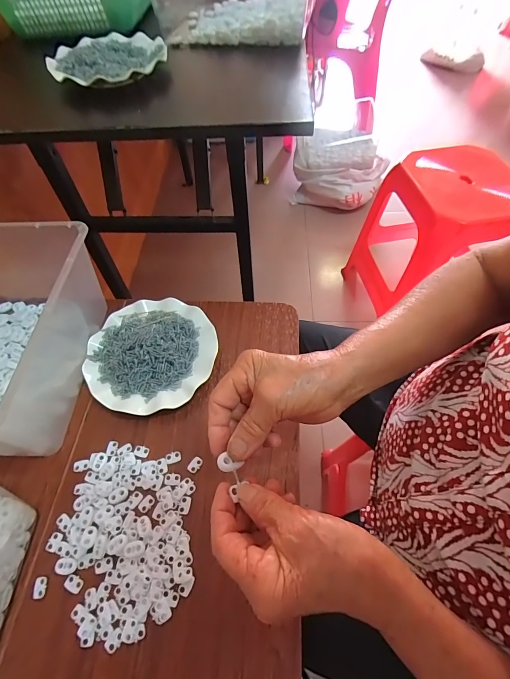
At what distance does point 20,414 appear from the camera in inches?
17.34

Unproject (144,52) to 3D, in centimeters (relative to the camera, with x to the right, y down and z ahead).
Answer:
(-19.0, -49.2, 58.6)

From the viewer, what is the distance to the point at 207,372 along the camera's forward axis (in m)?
0.47

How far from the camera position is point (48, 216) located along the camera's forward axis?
835mm

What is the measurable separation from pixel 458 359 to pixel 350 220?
1292 mm

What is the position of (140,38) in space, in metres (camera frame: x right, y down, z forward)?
(-0.199, -0.524, 0.596)

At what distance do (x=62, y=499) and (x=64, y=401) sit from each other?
12.6 centimetres

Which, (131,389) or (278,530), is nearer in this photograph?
(278,530)

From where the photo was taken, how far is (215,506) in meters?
0.24

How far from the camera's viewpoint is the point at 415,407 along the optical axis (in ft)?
1.08

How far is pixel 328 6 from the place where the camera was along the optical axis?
4.384ft

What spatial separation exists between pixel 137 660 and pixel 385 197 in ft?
3.52

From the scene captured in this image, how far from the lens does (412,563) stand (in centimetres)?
28.8

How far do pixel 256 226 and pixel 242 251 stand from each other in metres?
1.20

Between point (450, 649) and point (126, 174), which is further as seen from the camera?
point (126, 174)

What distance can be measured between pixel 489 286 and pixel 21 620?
55.1cm

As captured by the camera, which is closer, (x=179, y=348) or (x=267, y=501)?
(x=267, y=501)

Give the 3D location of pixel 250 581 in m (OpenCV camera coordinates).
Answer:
(-0.002, 0.139, 0.196)

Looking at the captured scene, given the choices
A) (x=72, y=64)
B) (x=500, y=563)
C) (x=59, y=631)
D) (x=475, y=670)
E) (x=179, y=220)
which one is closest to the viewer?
(x=475, y=670)

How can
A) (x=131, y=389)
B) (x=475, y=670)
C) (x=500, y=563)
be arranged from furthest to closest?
1. (x=131, y=389)
2. (x=500, y=563)
3. (x=475, y=670)

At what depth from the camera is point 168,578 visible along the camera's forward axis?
35.6 cm

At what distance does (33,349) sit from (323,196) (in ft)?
4.31

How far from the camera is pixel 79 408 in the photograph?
1.555ft
